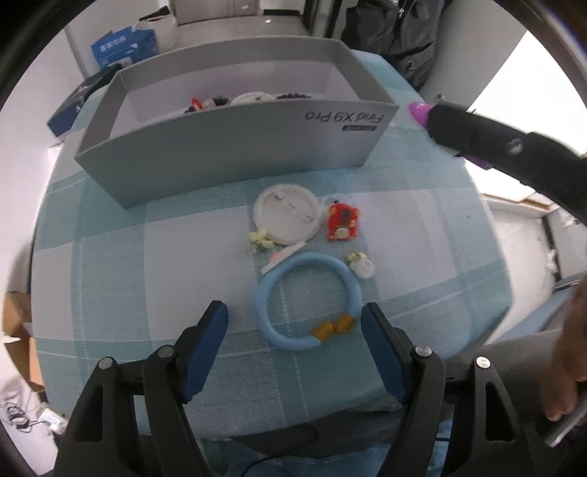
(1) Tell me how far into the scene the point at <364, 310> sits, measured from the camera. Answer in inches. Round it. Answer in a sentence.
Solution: Relative to the camera, the point at <364, 310> sits at a depth of 4 in.
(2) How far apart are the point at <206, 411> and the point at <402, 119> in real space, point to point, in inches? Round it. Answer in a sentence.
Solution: As the crow flies, the point at <206, 411> to the point at <402, 119> is 12 in.
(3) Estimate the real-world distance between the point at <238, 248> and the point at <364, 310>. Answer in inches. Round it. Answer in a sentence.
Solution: Between the point at <238, 248> and the point at <364, 310>, the distance is 3 in.
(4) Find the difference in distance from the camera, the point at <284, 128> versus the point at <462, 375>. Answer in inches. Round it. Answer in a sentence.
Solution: With the point at <462, 375> set to zero depth, the point at <284, 128> sits at 2 in.
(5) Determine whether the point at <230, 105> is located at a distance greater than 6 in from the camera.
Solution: No
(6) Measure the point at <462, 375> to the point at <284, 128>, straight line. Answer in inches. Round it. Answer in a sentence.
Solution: The point at <284, 128> lies at a distance from the point at <462, 375> of about 5 in.
